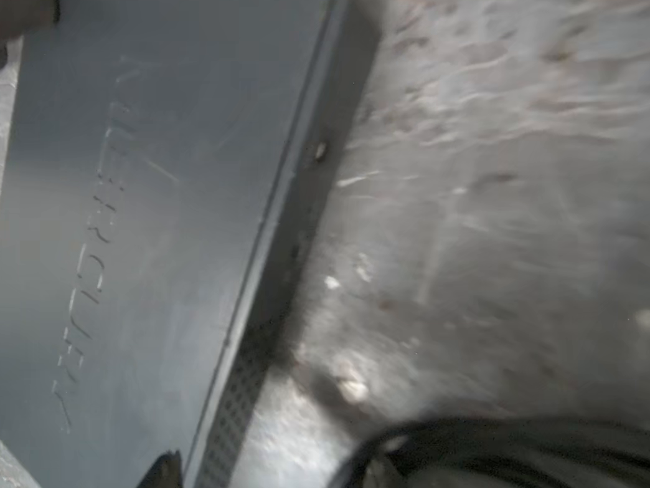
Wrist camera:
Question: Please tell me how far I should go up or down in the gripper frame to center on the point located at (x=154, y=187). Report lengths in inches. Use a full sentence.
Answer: On the wrist cam picture, the point located at (x=154, y=187) is away from where the fingers aim, vertically, by 1.9 in up.

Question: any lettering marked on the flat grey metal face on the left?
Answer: Yes, there's a line of letters marked along it.

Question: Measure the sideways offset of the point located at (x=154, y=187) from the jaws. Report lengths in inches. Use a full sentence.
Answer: The left/right gap between the gripper fingers and the point located at (x=154, y=187) measures 1.2 in to the left.

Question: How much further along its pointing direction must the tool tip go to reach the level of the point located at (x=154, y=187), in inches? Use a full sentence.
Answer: The approach depth from the fingertips to the point located at (x=154, y=187) is about 1.6 in.

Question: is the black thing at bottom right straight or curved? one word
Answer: Curved

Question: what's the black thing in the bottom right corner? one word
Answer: Cable

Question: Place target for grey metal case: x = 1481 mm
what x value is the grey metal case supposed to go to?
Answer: The grey metal case should go to x = 1481 mm.

